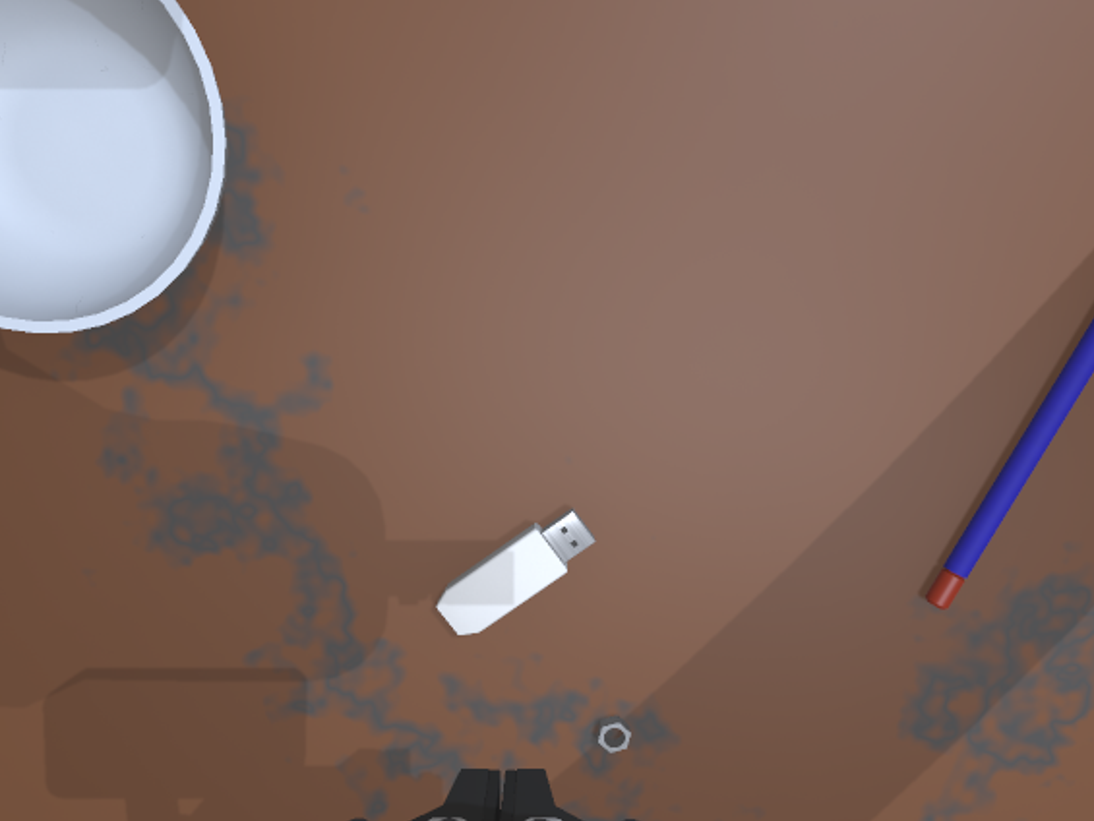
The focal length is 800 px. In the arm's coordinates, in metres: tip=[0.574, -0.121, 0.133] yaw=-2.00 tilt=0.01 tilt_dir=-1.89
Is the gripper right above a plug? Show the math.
Plug: at (514, 574)
Spot straight below the gripper: (522, 596)
Gap right in the picture ≈ -0.001 m
Gap up in the picture ≈ 0.010 m
Picture right, in the arm's axes = (cos(yaw), sin(yaw)) = (cos(-2.00), sin(-2.00)) = (-0.416, -0.909)
Picture up, in the arm's axes = (-sin(yaw), cos(yaw)) = (0.909, -0.416)
Move = gap right · picture right + gap up · picture up = -0.001 · (-0.416, -0.909) + 0.010 · (0.909, -0.416) = (0.010, -0.003) m
New position = tip + move = (0.574, -0.121) + (0.010, -0.003) = (0.584, -0.124) m
Distance to move = √(0.010² + (-0.003)²) = 0.010 m
Lined up (within 0.02 m)? 0.010 < 0.02, so yes
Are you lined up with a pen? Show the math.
Pen: at (1038, 434)
Spot straight below the gripper: (522, 596)
Gap right in the picture ≈ 0.155 m
Gap up in the picture ≈ 0.053 m
Picture right, in the arm's axes = (cos(yaw), sin(yaw)) = (cos(-2.00), sin(-2.00)) = (-0.416, -0.909)
Picture up, in the arm's axes = (-sin(yaw), cos(yaw)) = (0.909, -0.416)
Move = gap right · picture right + gap up · picture up = 0.155 · (-0.416, -0.909) + 0.053 · (0.909, -0.416) = (-0.016, -0.163) m
New position = tip + move = (0.574, -0.121) + (-0.016, -0.163) = (0.558, -0.284) m
Distance to move = √((-0.016)² + (-0.163)²) = 0.164 m
Lined up (within 0.02 m)? 0.164 ≥ 0.02, so no
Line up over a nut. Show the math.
Nut: at (616, 742)
Spot straight below the gripper: (522, 596)
Gap right in the picture ≈ 0.031 m
Gap up in the picture ≈ -0.050 m
Picture right, in the arm's axes = (cos(yaw), sin(yaw)) = (cos(-2.00), sin(-2.00)) = (-0.416, -0.909)
Picture up, in the arm's axes = (-sin(yaw), cos(yaw)) = (0.909, -0.416)
Move = gap right · picture right + gap up · picture up = 0.031 · (-0.416, -0.909) + (-0.050) · (0.909, -0.416) = (-0.058, -0.007) m
New position = tip + move = (0.574, -0.121) + (-0.058, -0.007) = (0.516, -0.128) m
Distance to move = √((-0.058)² + (-0.007)²) = 0.058 m
Lined up already (within 0.02 m)? 0.058 ≥ 0.02, so no
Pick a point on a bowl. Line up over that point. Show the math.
Bowl: at (70, 153)
Spot straight below the gripper: (522, 596)
Gap right in the picture ≈ -0.125 m
Gap up in the picture ≈ 0.133 m
Picture right, in the arm's axes = (cos(yaw), sin(yaw)) = (cos(-2.00), sin(-2.00)) = (-0.416, -0.909)
Picture up, in the arm's axes = (-sin(yaw), cos(yaw)) = (0.909, -0.416)
Move = gap right · picture right + gap up · picture up = -0.125 · (-0.416, -0.909) + 0.133 · (0.909, -0.416) = (0.173, 0.058) m
New position = tip + move = (0.574, -0.121) + (0.173, 0.058) = (0.747, -0.063) m
Distance to move = √(0.173² + 0.058²) = 0.182 m
Lined up already (within 0.02 m)? 0.182 ≥ 0.02, so no
